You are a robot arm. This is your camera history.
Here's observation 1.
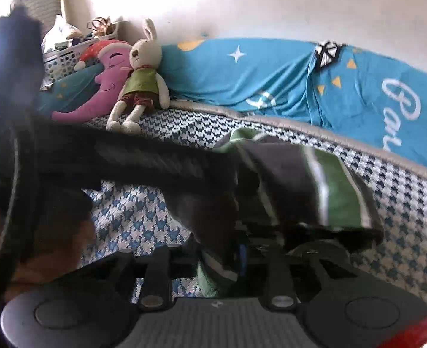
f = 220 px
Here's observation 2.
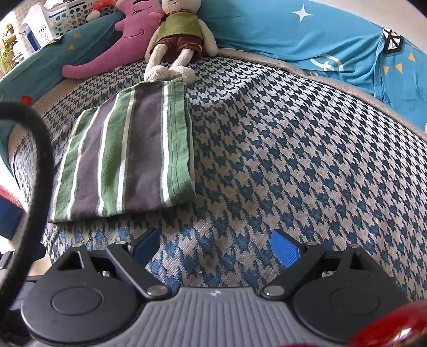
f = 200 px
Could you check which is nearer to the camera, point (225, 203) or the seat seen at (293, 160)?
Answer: point (225, 203)
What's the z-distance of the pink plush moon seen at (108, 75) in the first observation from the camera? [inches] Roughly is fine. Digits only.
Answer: 23
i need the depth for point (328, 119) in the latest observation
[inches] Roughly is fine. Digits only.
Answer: 10
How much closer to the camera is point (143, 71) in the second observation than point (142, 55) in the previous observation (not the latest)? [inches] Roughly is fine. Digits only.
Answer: 7
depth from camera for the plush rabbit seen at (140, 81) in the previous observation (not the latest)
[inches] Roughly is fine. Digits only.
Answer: 21
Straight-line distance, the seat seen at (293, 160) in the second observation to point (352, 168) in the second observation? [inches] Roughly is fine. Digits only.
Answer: 3
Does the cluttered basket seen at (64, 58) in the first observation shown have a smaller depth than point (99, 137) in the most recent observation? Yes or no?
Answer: No.
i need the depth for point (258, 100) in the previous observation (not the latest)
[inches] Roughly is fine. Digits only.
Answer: 17
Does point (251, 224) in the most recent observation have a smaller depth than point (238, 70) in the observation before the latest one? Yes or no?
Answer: Yes.
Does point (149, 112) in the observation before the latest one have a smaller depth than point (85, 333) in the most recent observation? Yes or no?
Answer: No.
